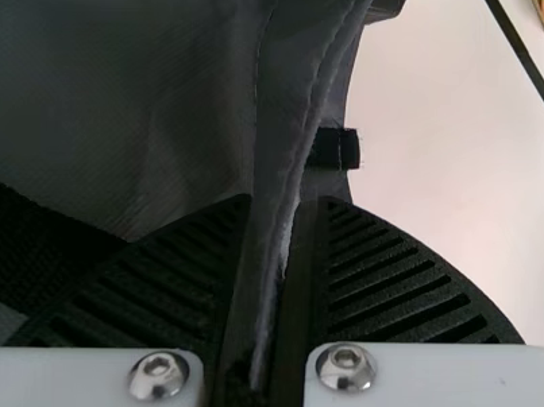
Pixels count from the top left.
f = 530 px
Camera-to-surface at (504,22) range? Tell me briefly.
The depth is 43.5 cm.
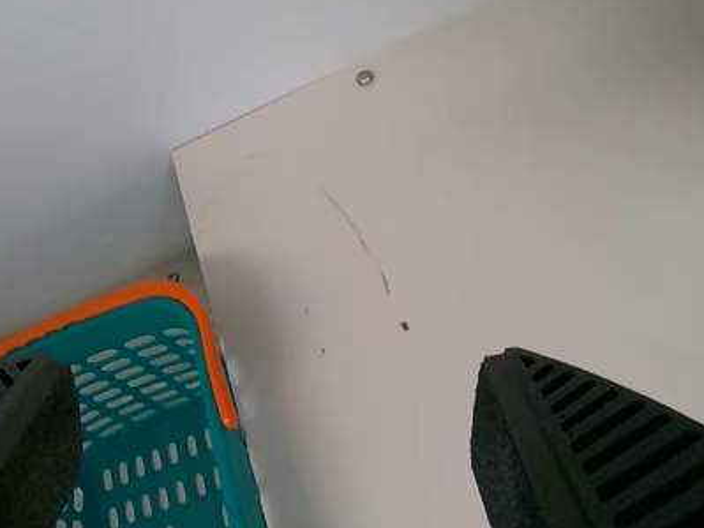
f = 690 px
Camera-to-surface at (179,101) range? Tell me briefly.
The depth is 53.5 cm.
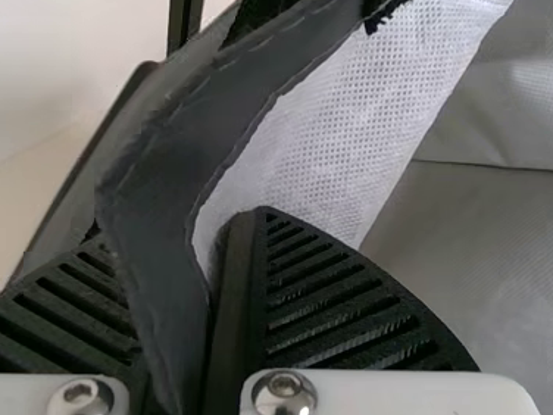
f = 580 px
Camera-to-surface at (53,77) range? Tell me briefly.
The depth is 46.1 cm.
